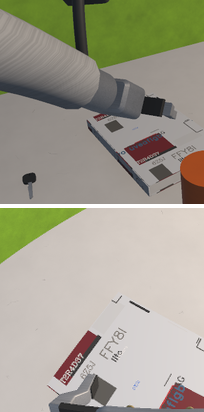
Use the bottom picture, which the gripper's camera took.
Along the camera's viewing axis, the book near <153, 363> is 23.1 cm out.
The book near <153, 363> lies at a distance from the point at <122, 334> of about 4.5 cm.
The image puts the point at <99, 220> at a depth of 37.5 cm.
